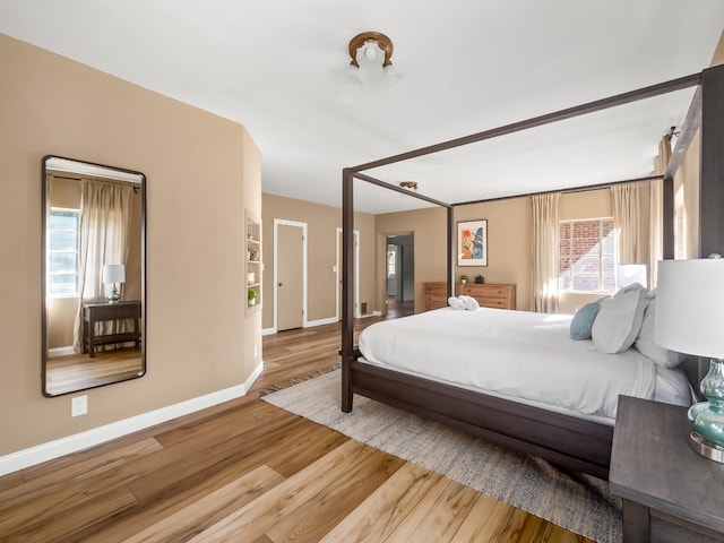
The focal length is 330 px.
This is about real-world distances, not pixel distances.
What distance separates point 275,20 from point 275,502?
2560 millimetres

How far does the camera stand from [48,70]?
204 cm

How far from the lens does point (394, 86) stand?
2.39m

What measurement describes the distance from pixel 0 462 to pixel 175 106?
2.63 meters

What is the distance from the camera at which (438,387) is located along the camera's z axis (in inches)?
86.8

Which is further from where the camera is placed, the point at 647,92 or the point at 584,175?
the point at 584,175

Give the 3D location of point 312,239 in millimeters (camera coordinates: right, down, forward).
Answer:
(-999, -654, 6602)

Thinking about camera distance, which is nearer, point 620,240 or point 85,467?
point 85,467

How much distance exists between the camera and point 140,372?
245cm

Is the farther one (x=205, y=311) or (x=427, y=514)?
(x=205, y=311)

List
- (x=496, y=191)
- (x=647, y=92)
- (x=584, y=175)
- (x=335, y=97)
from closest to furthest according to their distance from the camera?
1. (x=647, y=92)
2. (x=335, y=97)
3. (x=584, y=175)
4. (x=496, y=191)

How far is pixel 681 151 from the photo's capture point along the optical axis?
2055mm

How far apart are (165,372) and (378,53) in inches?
108

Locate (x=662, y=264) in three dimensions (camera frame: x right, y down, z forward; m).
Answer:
(0.96, -0.02, 1.04)

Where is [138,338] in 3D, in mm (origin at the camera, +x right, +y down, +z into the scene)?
(-1686, 508, 2455)

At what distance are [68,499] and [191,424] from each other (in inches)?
32.8

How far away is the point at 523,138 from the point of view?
10.8 feet

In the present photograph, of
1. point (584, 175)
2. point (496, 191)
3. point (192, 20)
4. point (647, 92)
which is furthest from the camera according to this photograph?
point (496, 191)

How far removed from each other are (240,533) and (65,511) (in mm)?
956

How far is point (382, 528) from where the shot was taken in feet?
5.05

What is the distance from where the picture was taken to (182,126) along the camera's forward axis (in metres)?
2.69

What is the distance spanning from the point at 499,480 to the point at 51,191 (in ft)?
10.7

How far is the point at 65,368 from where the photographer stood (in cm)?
213
